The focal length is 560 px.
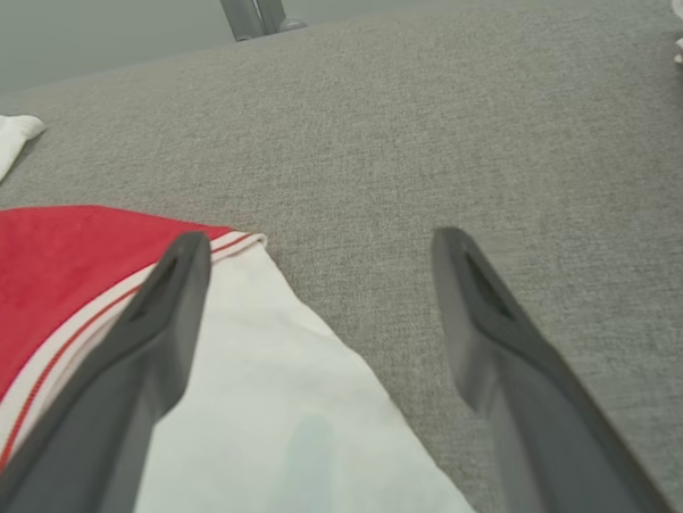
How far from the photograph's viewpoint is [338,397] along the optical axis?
0.154 meters

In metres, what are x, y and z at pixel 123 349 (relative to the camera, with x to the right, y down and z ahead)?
(-0.030, 0.013, 0.078)

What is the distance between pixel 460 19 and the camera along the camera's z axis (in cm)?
31.2

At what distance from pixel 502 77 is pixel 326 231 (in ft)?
0.379

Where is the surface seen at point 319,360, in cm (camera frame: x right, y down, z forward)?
(-0.6, 2.9, 16.1)

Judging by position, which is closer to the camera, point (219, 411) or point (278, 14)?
point (219, 411)

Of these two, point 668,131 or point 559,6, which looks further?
point 559,6

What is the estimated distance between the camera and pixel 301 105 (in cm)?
27.1

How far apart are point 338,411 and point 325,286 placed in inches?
1.84

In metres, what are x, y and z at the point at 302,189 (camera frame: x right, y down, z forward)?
(-0.015, -0.027, 0.224)

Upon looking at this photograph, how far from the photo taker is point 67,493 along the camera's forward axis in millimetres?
61

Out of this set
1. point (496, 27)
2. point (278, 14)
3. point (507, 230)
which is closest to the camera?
point (507, 230)

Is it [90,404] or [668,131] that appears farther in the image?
[668,131]

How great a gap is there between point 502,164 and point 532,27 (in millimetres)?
116

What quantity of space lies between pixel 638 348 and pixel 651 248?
36mm

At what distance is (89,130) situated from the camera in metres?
0.306

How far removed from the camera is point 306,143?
0.245 metres

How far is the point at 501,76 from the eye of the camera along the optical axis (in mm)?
251

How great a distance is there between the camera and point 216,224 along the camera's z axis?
219 mm

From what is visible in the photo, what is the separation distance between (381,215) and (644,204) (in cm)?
8.5

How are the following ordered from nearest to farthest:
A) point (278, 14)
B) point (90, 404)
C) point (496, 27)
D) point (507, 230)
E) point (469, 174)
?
point (90, 404), point (507, 230), point (469, 174), point (496, 27), point (278, 14)

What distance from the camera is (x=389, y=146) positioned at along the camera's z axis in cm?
23.2

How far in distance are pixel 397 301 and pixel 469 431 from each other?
4.4 cm
